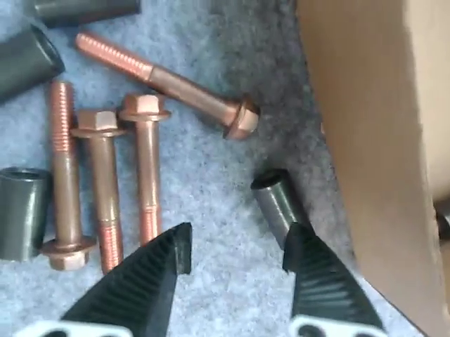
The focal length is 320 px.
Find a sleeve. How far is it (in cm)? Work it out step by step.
Pixel: (275, 202)
Opposite edges: (264, 214), (300, 196)
Size in the image = √((300 - 264)² + (214 - 196)²) = 40 px
Actual size ≈ 1.9 cm
Distance = focal length · actual size / size in the image = 320 · 1.9 / 40 = 15.2 cm
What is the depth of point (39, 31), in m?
0.112
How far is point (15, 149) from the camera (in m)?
0.125
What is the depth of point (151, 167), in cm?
13.1
